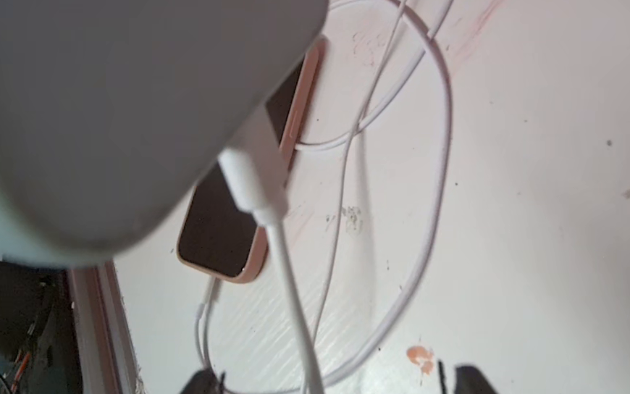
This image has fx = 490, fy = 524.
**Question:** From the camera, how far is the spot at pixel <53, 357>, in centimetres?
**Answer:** Roughly 37.7 cm from the viewpoint.

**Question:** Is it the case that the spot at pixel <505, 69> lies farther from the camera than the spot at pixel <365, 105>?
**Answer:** Nope.

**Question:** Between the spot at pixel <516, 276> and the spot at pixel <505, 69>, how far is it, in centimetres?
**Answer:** About 9.2 cm, straight-line.

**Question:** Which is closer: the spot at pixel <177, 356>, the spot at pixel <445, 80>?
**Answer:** It's the spot at pixel <445, 80>.

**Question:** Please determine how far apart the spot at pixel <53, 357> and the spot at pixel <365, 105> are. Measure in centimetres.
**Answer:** It's about 28.4 cm.

